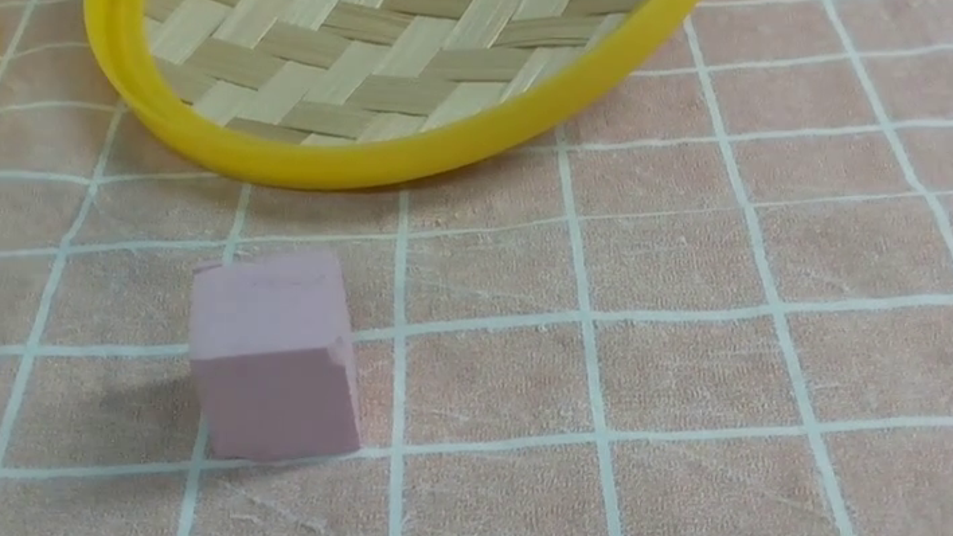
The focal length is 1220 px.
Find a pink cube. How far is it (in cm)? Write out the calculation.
Position in the image: (268, 319)
Opposite edges: (262, 260), (283, 459)
Apparent size = √((283 - 262)² + (459 - 260)²) = 200 px
Physical size ≈ 4.7 cm
Distance = focal length · physical size / apparent size = 1220 · 4.7 / 200 = 28.7 cm
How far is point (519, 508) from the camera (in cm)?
27.2
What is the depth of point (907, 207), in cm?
33.5
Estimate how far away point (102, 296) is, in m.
0.337
